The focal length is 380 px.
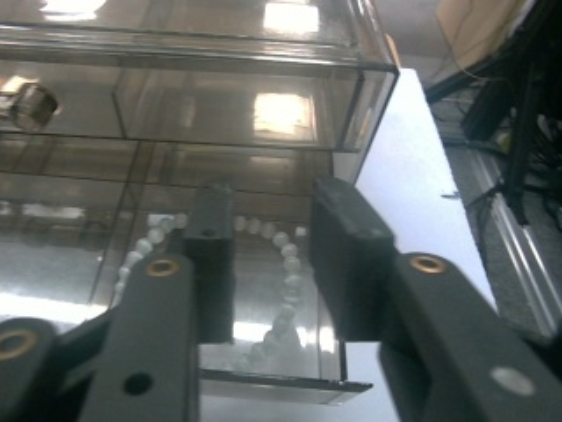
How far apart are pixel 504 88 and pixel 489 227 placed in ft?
1.420

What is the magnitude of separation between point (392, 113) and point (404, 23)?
180.2cm

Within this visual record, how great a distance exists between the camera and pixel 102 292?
0.550ft

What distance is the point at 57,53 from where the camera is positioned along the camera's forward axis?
102mm

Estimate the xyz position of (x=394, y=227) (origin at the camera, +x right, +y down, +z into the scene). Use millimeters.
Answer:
(61, 9, 215)

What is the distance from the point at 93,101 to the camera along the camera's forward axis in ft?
0.369

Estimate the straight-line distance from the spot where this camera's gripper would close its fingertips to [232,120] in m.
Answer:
0.039

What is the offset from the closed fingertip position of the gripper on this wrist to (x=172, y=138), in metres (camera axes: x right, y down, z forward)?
(-0.034, -0.031, 0.012)

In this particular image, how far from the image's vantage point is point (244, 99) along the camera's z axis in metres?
0.115

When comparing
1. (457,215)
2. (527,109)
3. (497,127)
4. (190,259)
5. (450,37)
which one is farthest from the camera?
(450,37)

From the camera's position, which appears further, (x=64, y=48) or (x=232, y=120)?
(x=232, y=120)

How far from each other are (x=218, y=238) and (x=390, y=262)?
0.114 ft

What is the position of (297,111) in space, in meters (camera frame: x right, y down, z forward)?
(0.005, -0.031, 0.119)

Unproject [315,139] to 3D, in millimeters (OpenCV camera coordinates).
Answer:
(11, -23, 127)

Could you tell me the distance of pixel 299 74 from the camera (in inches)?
4.23

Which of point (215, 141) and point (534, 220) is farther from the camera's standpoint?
point (534, 220)

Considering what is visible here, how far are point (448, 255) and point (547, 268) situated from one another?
44.68 inches

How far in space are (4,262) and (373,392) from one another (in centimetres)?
17.6

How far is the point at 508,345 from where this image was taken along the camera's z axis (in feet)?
0.182

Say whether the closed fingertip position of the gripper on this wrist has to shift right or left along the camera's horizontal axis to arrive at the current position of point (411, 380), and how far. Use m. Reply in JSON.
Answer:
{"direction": "right", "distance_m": 0.025}

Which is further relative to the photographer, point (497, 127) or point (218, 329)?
point (497, 127)

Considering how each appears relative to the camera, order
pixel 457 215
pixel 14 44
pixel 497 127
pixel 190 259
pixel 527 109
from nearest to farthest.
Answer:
1. pixel 190 259
2. pixel 14 44
3. pixel 457 215
4. pixel 527 109
5. pixel 497 127

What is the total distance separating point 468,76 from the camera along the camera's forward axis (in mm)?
1272

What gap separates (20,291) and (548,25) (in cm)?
130.4

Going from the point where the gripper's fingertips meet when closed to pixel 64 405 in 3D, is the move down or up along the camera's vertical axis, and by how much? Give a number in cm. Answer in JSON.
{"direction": "down", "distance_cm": 2.3}

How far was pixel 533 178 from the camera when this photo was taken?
1.327m

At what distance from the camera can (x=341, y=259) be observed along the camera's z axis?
0.082 m
